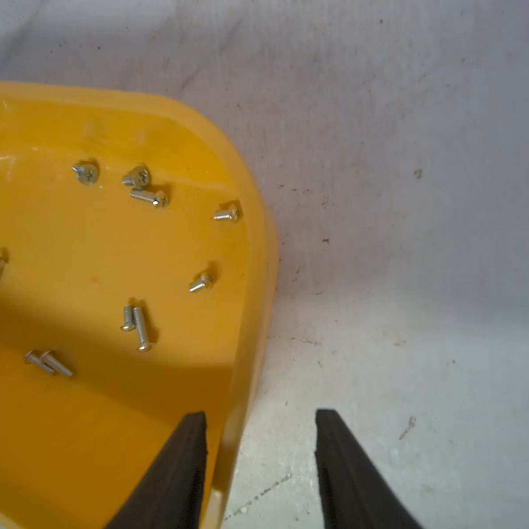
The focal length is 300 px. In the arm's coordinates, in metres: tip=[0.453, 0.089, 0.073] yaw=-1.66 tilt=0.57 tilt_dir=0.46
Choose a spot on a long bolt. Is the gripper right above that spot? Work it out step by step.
Long bolt: at (49, 359)
Spot straight below the gripper: (259, 429)
Error right in the image ≈ -0.160 m
Error up in the image ≈ -0.008 m, ignoring height (the point only appears above the landing spot because of the viewpoint)
Image right, in the arm's axes = (cos(yaw), sin(yaw)) = (cos(-1.66), sin(-1.66)) = (-0.089, -0.996)
Image up, in the arm's axes = (-sin(yaw), cos(yaw)) = (0.996, -0.089)
Move = error right × image right + error up × image up = -0.160 × (-0.089, -0.996) + (-0.008) × (0.996, -0.089) = (0.006, 0.160) m
Target = tip + move = (0.453, 0.089) + (0.006, 0.160) = (0.459, 0.249) m
Distance to move = √(0.006² + 0.160²) = 0.160 m
Lined up (within 0.02 m)? 0.160 ≥ 0.02, so no
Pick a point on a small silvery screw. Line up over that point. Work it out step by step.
Small silvery screw: at (205, 283)
Spot straight below the gripper: (259, 429)
Error right in the image ≈ -0.048 m
Error up in the image ≈ 0.040 m
Image right, in the arm's axes = (cos(yaw), sin(yaw)) = (cos(-1.66), sin(-1.66)) = (-0.089, -0.996)
Image up, in the arm's axes = (-sin(yaw), cos(yaw)) = (0.996, -0.089)
Move = error right × image right + error up × image up = -0.048 × (-0.089, -0.996) + 0.040 × (0.996, -0.089) = (0.044, 0.044) m
Target = tip + move = (0.453, 0.089) + (0.044, 0.044) = (0.497, 0.133) m
Distance to move = √(0.044² + 0.044²) = 0.062 m
Already lined up (within 0.02 m)? 0.062 ≥ 0.02, so no
